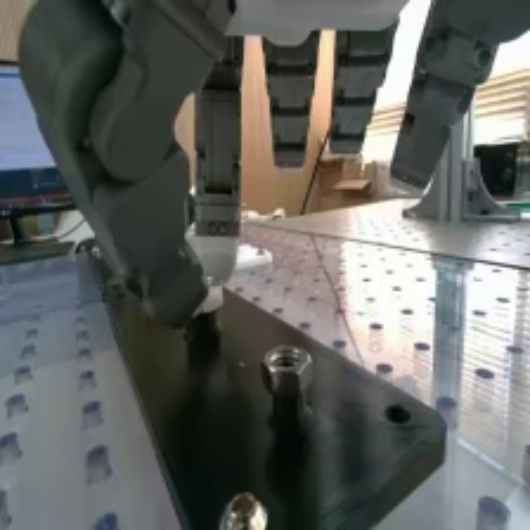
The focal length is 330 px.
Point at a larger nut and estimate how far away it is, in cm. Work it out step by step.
Position in the image: (287, 370)
Opposite edges: (263, 371), (311, 371)
Apparent span = 311 - 263 = 48 px
Real span ≈ 1.3 cm
Depth = focal length * real span / apparent span = 330 * 1.3 / 48 = 8.9 cm
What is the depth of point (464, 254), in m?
0.266
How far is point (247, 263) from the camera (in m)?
0.276
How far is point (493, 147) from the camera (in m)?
2.034
